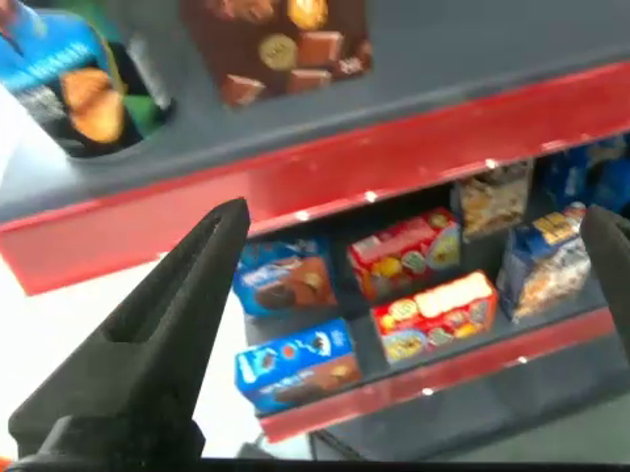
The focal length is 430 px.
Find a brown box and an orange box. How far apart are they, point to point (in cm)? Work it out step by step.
Brown box: at (282, 46), depth ~ 22.7 cm
Orange box: at (446, 314), depth ~ 52.5 cm
Offset in the image plane ~ 23.5 cm
Depth offset = 52.5 - 22.7 = 29.8 cm
Total distance = sqrt(offset in the image plane**2 + depth offset**2) = sqrt(23.5**2 + 29.8**2) = 38.0 cm
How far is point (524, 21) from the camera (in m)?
0.277
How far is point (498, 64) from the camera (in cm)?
25.1
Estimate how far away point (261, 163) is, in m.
0.230
